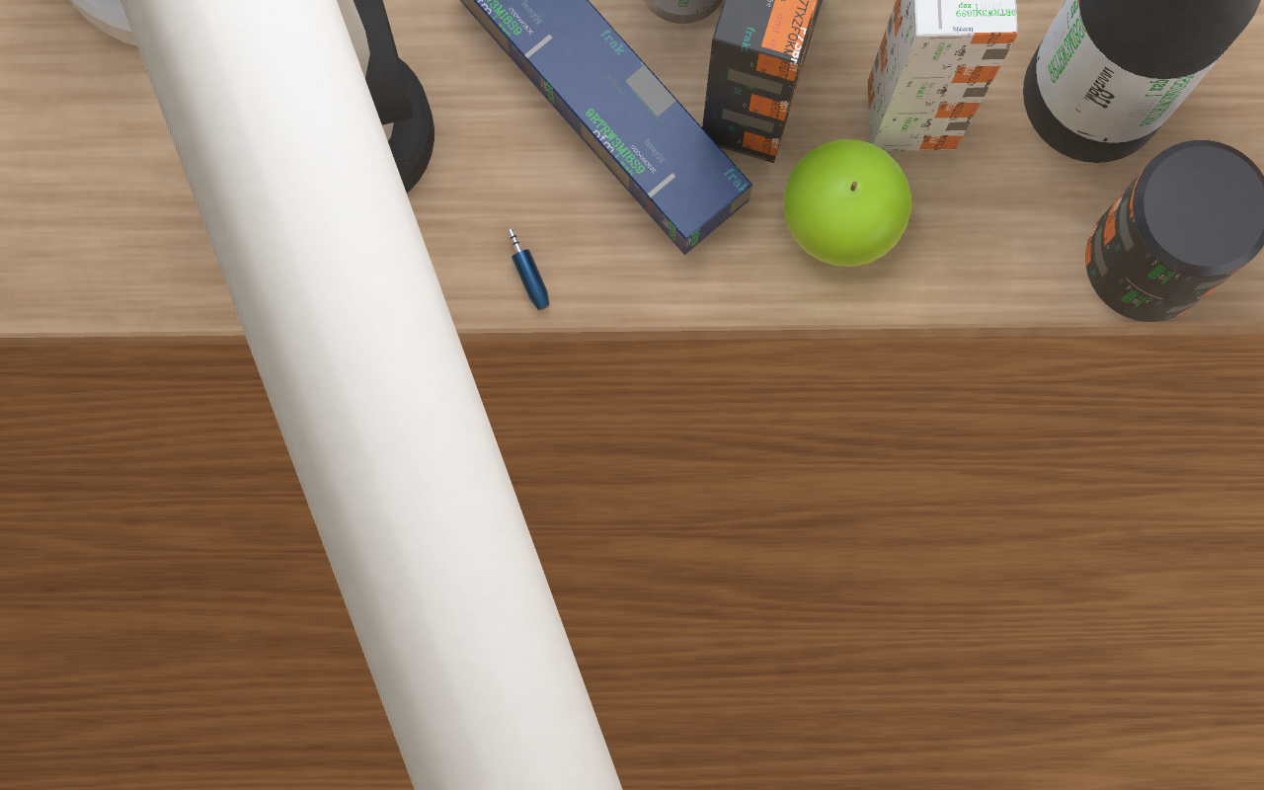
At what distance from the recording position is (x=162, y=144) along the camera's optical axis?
1.19 m

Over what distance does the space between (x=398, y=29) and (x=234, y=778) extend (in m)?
1.01

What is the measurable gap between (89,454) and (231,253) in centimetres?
156.6

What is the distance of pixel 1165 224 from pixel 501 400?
42.67 inches

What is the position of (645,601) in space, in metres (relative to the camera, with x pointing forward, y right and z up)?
(2.042, 0.012, -0.187)

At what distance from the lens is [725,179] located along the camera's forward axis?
1.15 m

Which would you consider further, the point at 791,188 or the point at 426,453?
the point at 791,188

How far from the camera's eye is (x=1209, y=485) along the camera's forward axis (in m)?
2.06

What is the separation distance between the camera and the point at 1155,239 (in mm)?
1055

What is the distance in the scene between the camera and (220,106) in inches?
21.26

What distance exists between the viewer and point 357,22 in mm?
989

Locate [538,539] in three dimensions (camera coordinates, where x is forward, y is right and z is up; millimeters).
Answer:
(2051, -85, -131)

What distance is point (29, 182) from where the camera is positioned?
3.885ft

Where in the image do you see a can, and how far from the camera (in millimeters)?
[1177,231], 1055 millimeters

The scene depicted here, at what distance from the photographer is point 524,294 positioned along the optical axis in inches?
46.26

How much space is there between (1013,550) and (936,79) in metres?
1.05

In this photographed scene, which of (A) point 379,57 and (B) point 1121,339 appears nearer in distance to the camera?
(A) point 379,57

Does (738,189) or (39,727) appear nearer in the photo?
(738,189)
